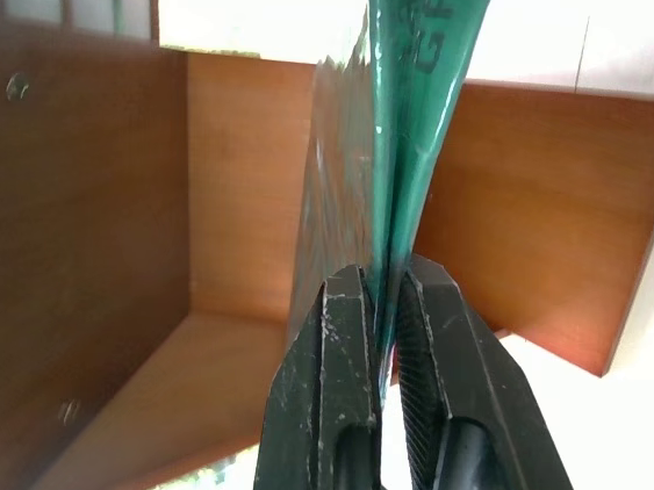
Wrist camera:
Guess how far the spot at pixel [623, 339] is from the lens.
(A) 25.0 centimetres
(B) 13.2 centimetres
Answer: (A) 25.0 centimetres
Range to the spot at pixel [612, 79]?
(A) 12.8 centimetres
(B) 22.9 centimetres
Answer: (B) 22.9 centimetres
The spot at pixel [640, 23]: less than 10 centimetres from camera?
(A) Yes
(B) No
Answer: (B) No
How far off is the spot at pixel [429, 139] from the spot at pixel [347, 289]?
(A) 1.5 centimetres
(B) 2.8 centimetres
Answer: (B) 2.8 centimetres
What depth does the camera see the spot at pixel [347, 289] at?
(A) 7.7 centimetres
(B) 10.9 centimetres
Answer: (A) 7.7 centimetres
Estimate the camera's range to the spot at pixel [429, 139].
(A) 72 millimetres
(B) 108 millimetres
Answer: (A) 72 millimetres
